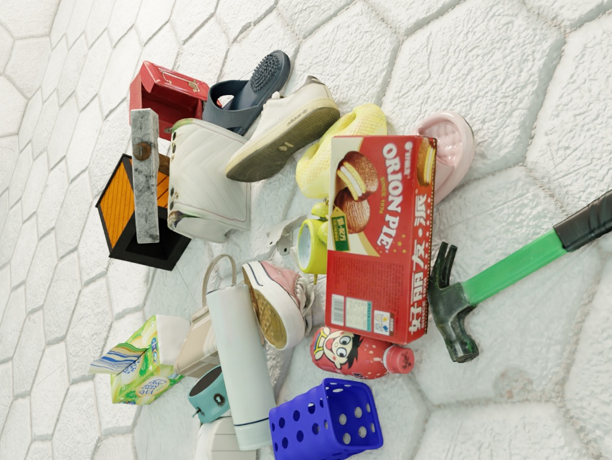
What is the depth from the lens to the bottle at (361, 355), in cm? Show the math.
Edges: (310, 345), (412, 369)
Physical size parallel to the image plane ~ 13.1 cm
Size in pixels = sqrt((412 - 310)**2 + (369 - 345)**2) = 105 px
Focal length ~ 590 px
Distance = focal length * physical size / size in pixels = 590 * 13.1 / 105 = 73.6 cm
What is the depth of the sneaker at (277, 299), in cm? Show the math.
Edges: (264, 260), (292, 348)
Physical size parallel to the image plane ~ 13.3 cm
Size in pixels = sqrt((292 - 264)**2 + (348 - 260)**2) = 92 px
Distance = focal length * physical size / size in pixels = 590 * 13.3 / 92 = 85.3 cm
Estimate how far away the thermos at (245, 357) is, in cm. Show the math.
Edges: (226, 286), (261, 447)
Physical size parallel to the image plane ~ 23.9 cm
Size in pixels = sqrt((261 - 226)**2 + (447 - 286)**2) = 165 px
Distance = focal length * physical size / size in pixels = 590 * 23.9 / 165 = 85.5 cm
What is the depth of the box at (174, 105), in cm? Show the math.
Edges: (130, 90), (201, 117)
Physical size parallel to the image plane ~ 16.0 cm
Size in pixels = sqrt((201 - 130)**2 + (117 - 90)**2) = 76 px
Distance = focal length * physical size / size in pixels = 590 * 16.0 / 76 = 124.2 cm
